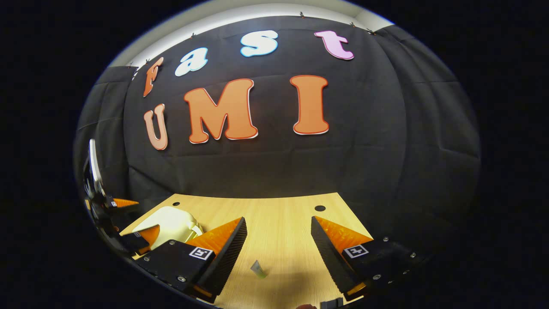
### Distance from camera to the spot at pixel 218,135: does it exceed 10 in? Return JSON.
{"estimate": true}

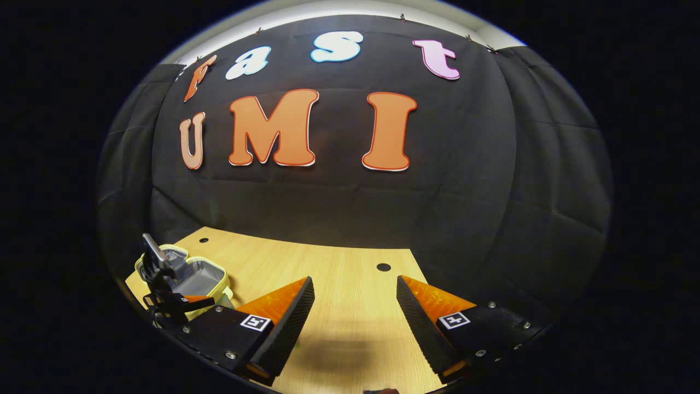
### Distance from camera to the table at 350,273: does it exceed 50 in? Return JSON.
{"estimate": false}

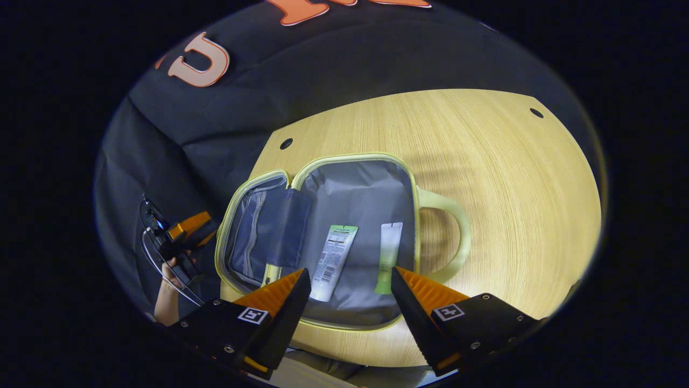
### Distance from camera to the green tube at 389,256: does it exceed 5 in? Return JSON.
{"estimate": true}

